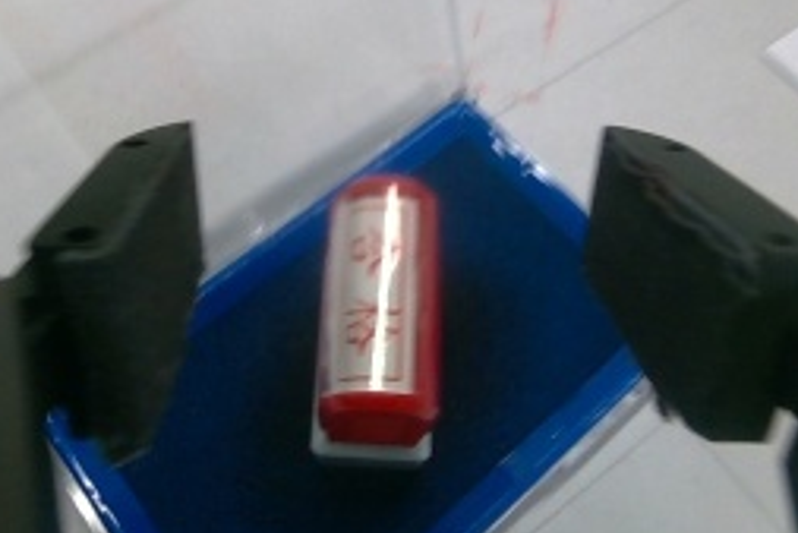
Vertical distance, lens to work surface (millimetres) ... 170
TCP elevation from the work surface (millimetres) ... 74
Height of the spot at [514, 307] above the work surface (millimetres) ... 15
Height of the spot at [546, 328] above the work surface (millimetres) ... 15
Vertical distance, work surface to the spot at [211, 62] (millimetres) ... 0
